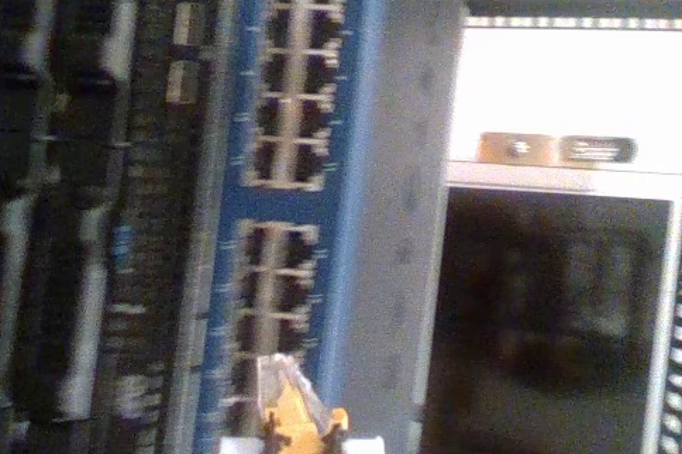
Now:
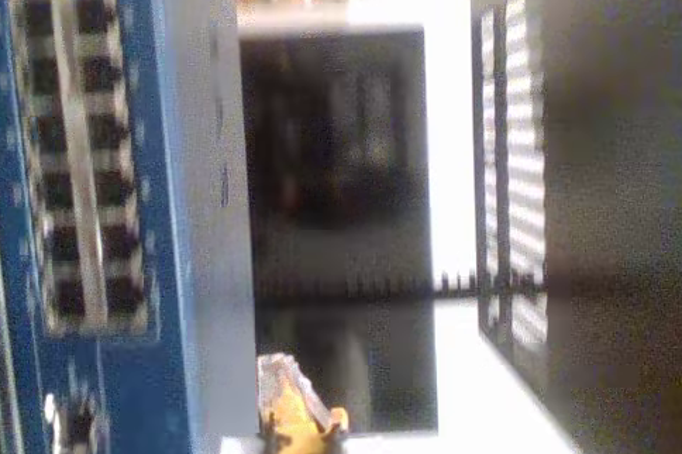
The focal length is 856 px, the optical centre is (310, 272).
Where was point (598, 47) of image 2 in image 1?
out of view
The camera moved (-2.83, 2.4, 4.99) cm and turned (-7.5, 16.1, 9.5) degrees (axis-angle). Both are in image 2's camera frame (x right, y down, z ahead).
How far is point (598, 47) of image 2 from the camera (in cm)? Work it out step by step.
Match in image 1: out of view, so can't triangulate
Depth ≈ 34.7 cm
